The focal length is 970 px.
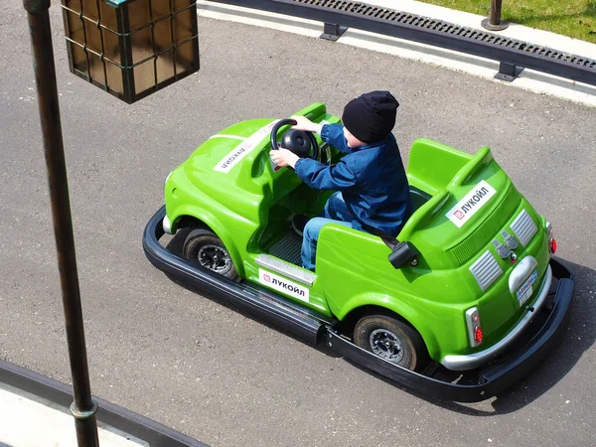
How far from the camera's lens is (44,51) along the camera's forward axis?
360 centimetres

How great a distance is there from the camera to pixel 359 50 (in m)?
8.96

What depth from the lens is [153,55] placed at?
4078mm

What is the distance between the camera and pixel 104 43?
3951mm

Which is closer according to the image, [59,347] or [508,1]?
[59,347]

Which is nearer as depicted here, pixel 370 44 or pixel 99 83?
pixel 99 83

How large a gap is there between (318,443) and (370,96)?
6.34 ft

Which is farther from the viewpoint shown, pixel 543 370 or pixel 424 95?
pixel 424 95

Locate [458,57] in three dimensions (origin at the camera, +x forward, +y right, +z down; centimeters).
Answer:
(888, 146, -152)

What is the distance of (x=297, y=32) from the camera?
928 centimetres

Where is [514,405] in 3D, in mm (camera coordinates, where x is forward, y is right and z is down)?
(5609, 1246, 1051)

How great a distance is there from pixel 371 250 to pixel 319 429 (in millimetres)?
1059

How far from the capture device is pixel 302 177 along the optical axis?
550 cm

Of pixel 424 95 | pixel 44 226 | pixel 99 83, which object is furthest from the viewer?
pixel 424 95

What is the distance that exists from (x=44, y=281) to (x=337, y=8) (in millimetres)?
4244

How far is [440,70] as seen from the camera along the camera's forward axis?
28.5 feet

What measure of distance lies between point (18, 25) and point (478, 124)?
181 inches

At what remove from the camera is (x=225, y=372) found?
5.84 meters

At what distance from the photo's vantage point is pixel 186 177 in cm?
612

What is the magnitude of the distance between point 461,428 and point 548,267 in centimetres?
114

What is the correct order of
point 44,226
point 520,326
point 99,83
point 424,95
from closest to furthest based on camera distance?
point 99,83
point 520,326
point 44,226
point 424,95

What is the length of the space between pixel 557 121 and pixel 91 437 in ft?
16.6

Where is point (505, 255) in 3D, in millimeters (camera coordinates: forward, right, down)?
(5418, 1154, 180)
